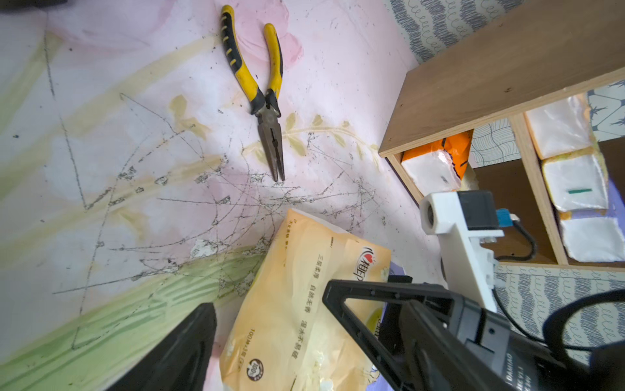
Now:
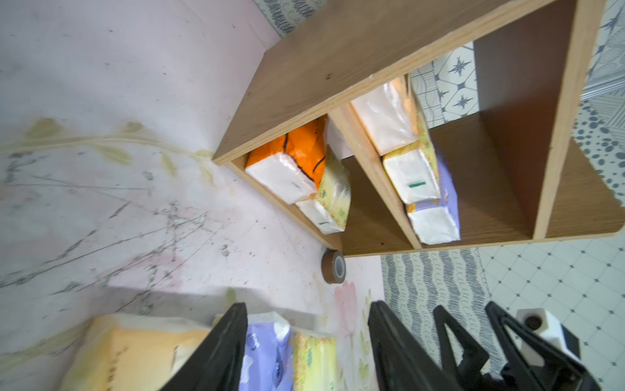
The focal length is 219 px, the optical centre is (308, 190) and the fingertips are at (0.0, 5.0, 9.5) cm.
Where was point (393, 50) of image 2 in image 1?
[590, 67]
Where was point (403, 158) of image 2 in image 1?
[568, 163]
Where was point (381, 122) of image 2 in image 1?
[554, 128]
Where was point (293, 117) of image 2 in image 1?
[471, 121]
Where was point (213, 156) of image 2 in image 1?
[379, 150]
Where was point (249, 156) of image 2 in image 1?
[406, 152]
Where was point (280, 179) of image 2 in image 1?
[429, 173]
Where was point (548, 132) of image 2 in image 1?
out of view
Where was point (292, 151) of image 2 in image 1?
[449, 149]
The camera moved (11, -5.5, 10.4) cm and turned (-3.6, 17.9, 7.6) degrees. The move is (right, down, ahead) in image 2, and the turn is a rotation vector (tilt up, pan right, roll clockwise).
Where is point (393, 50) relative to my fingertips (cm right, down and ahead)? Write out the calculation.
Match in image 1: (590, 67)
Lens distortion: small
Without the rotation = (590, 67) rotated by (3.6, -17.9, -7.6) degrees = (450, 58)
Disparity in x = 450 - 393 = 57 px
Pixels from centre = 450 - 308 = 142 px
Depth = (focal length * move right - pixels from centre * move ahead) / disparity = (219 * 11 - 142 * 10.4) / 57 = (2409 - 1476.8) / 57 = 932.2 / 57 = 16.4 cm
Right of the camera: about 6.3 cm
Down from the camera: about -9.9 cm
From the fingertips = (right, down, depth) - fingertips = (6.3, -9.9, 16.4) - (0.0, 5.0, 9.5) = (6.3, -14.9, 6.9) cm
If I closed now, would that point be between the fingertips? no
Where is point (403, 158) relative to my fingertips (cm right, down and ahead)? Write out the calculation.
Match in image 1: (568, 163)
Lens distortion: small
Without the rotation = (568, 163) rotated by (3.6, -17.9, -7.6) degrees = (442, 135)
Disparity in x = 442 - 403 = 39 px
Pixels from centre = 442 - 308 = 134 px
Depth = (focal length * move right - pixels from centre * move ahead) / disparity = (219 * 11 - 134 * 10.4) / 39 = (2409 - 1393.6) / 39 = 1015.4 / 39 = 26.0 cm
Right of the camera: about 11.2 cm
Down from the camera: about -3.5 cm
From the fingertips = (right, down, depth) - fingertips = (11.2, -3.5, 26.0) - (0.0, 5.0, 9.5) = (11.2, -8.5, 16.5) cm
If I closed now, would that point be between the fingertips? no
